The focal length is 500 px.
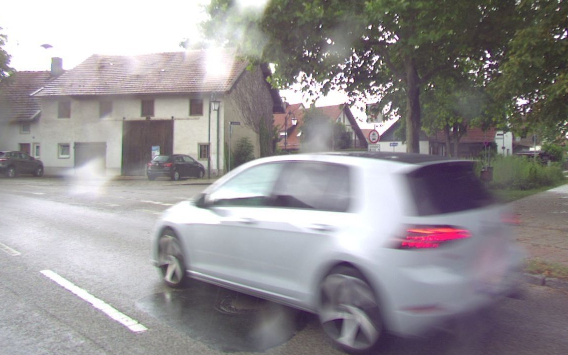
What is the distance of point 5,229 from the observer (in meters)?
10.7

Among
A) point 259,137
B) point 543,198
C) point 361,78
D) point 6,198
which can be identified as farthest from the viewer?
point 259,137

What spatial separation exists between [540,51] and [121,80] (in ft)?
104

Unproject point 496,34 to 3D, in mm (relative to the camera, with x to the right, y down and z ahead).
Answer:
(4301, -2812, 9574)

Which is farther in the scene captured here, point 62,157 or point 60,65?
point 60,65

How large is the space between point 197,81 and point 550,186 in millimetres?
31543

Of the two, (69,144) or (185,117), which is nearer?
(185,117)

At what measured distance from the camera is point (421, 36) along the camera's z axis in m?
9.87

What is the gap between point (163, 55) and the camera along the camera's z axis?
3848 centimetres

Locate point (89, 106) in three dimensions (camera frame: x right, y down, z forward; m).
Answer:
(-12.85, -4.68, 34.40)

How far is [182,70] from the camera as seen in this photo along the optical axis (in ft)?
116

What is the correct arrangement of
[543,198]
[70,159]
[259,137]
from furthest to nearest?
[259,137] > [70,159] > [543,198]

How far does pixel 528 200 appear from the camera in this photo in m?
2.82

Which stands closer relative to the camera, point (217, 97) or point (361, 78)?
point (361, 78)

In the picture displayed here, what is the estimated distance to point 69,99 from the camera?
34.8m

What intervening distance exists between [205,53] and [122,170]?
1040 cm

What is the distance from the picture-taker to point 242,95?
1361 inches

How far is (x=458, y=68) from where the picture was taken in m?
14.9

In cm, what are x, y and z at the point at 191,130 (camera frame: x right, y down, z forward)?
(-575, -294, 3229)

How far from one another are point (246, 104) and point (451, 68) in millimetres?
22205

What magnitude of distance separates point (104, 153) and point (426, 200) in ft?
110

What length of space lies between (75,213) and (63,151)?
2434 centimetres

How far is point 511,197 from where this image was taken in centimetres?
286
